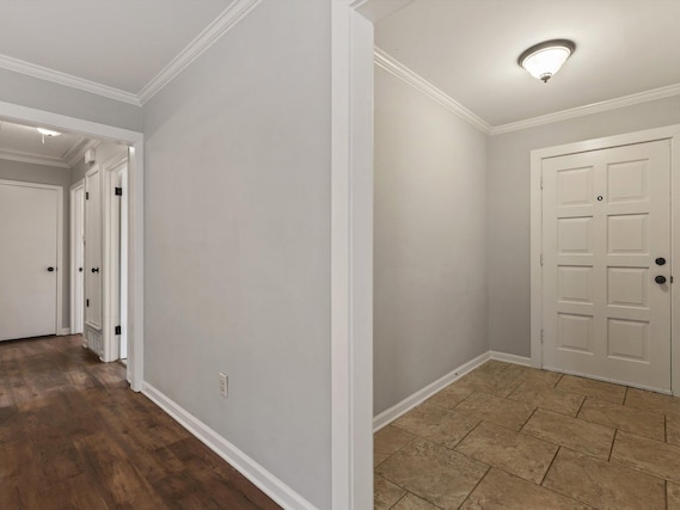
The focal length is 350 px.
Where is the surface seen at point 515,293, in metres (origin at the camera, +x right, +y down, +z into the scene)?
(1.83, 0.40, 3.61)

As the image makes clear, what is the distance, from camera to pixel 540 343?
3.44 meters

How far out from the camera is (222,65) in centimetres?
207

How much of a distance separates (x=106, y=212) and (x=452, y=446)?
12.8ft

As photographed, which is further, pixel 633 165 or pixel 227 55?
pixel 633 165

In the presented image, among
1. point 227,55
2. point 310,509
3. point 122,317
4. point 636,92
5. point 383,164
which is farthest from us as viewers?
point 122,317

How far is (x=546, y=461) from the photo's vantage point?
76.3 inches

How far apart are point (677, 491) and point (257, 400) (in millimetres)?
2120

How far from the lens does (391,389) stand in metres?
2.47

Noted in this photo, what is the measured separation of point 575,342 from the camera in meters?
3.28

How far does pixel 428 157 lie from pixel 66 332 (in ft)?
18.4

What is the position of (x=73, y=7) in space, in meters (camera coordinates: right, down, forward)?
(-1.41, -1.31, 1.93)

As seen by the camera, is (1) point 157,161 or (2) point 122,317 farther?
(2) point 122,317

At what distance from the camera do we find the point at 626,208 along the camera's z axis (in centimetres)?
298

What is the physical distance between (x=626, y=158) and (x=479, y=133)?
129 cm

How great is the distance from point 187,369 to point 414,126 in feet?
7.87

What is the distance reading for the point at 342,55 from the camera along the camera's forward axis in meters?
1.36

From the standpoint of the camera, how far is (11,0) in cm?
187

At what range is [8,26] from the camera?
2084 mm

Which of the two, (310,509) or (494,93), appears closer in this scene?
(310,509)

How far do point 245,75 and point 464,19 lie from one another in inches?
50.4

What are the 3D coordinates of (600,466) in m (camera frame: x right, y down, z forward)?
(1.43, 1.16, 1.88)

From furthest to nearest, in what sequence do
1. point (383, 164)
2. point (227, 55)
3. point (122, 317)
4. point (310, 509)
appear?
point (122, 317) > point (383, 164) > point (227, 55) > point (310, 509)
